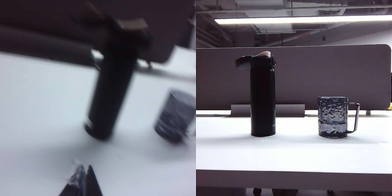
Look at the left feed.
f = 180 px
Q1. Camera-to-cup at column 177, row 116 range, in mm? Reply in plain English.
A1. Maybe 395 millimeters.

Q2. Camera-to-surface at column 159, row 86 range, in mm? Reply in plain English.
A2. Maybe 726 millimeters.

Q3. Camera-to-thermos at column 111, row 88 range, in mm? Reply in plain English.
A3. Maybe 314 millimeters.

